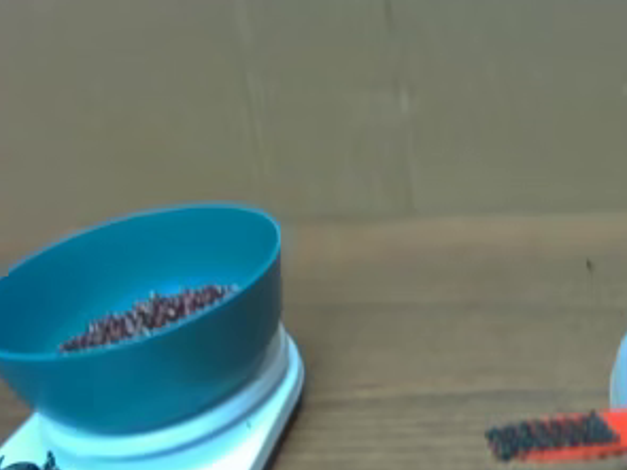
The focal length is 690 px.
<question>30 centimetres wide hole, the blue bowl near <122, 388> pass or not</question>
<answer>yes</answer>
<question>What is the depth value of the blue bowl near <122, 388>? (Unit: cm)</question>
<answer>31.7 centimetres</answer>
